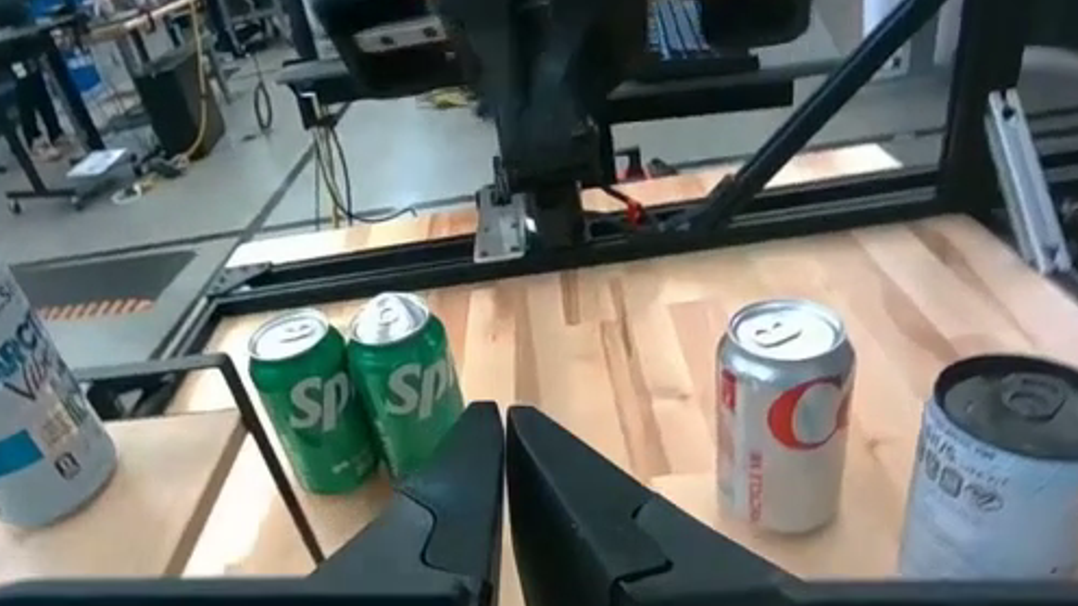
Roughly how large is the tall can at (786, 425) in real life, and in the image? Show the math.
Real span ≈ 12.7 cm
Endpoints: (786, 300), (786, 531)
Span in the image = 531 − 300 = 231 px
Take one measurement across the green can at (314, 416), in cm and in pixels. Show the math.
Real span ≈ 12.4 cm
Endpoints: (284, 316), (337, 491)
Span in the image = √((337 − 284)² + (491 − 316)²) = 183 px
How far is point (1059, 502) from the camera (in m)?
0.226
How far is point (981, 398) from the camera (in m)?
0.247
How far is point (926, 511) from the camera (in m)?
0.264
